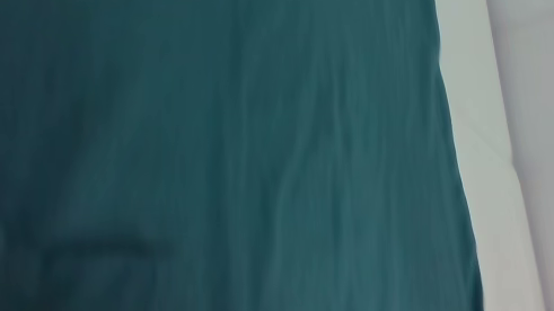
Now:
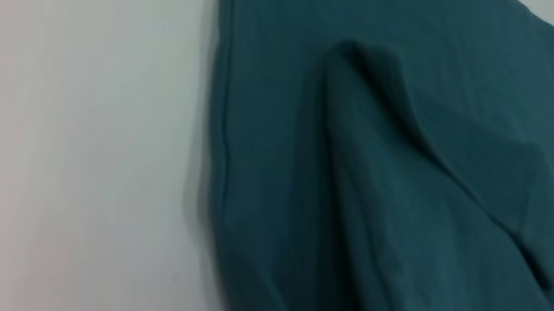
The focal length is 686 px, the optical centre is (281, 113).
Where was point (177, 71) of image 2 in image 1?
out of view
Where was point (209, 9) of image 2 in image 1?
out of view
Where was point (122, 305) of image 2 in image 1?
out of view
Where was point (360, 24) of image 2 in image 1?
out of view
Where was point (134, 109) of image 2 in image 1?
out of view
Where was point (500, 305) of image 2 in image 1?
[218, 98]
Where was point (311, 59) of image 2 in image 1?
out of view
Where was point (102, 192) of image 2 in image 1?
out of view
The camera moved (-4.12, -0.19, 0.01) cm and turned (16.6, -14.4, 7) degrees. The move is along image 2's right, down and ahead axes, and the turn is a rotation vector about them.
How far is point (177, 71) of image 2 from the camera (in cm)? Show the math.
In image 1: out of view, so can't triangulate
Depth by eye ≈ 23.7 cm
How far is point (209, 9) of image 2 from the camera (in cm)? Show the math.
In image 1: out of view, so can't triangulate
Depth by eye ≈ 27.0 cm
